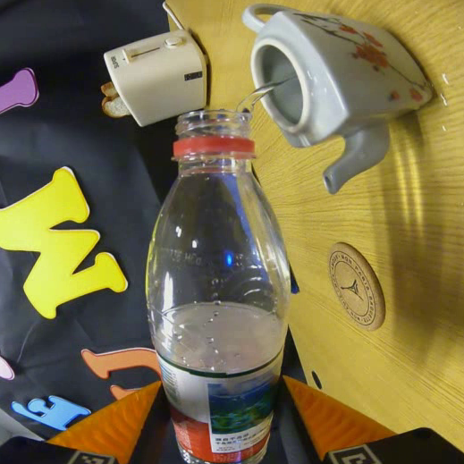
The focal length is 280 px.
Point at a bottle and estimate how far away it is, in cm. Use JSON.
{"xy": [216, 253], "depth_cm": 9.0}
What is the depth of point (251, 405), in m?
0.104
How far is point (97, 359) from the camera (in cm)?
72.2
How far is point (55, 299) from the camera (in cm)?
63.0
